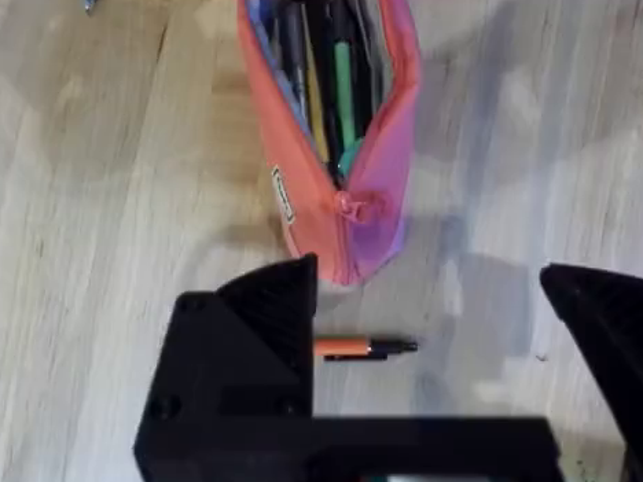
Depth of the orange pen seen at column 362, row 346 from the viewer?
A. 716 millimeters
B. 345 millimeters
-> B
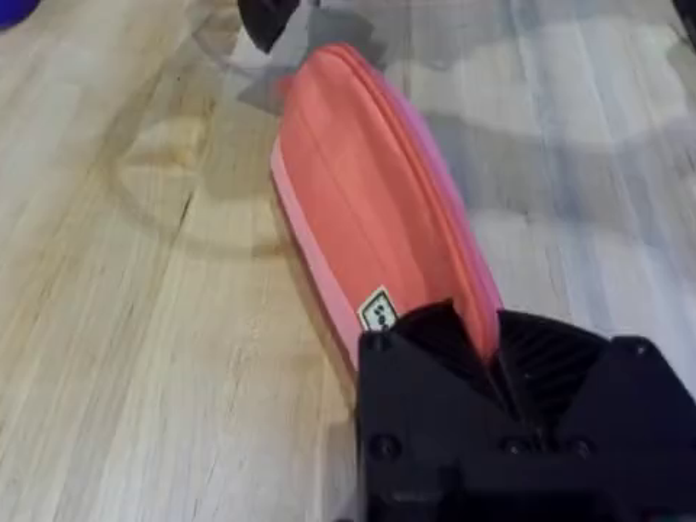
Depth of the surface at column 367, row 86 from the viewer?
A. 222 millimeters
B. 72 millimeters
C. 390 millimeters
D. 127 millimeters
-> A
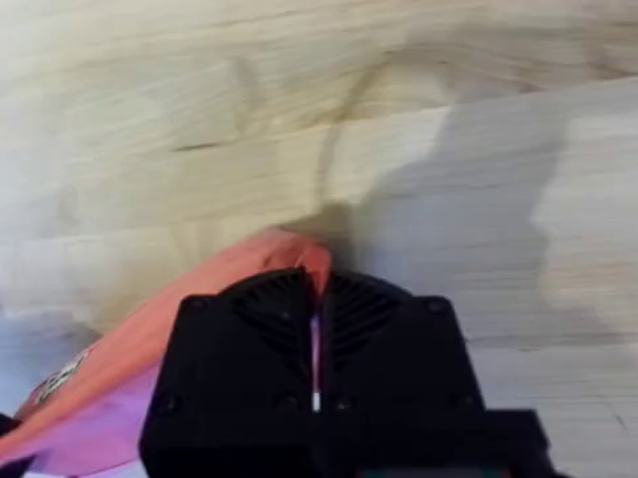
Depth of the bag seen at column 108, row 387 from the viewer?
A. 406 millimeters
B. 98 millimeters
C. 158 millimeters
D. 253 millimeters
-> D
